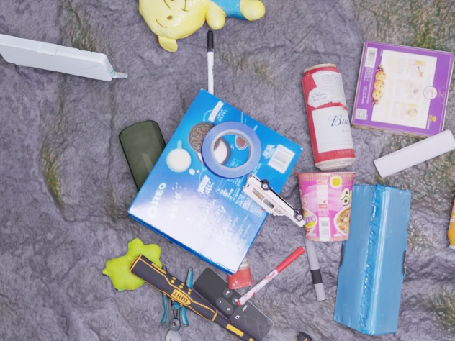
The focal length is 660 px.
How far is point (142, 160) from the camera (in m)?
1.077
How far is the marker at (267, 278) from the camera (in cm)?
109.3
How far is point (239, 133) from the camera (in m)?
1.030
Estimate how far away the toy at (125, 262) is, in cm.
112.2
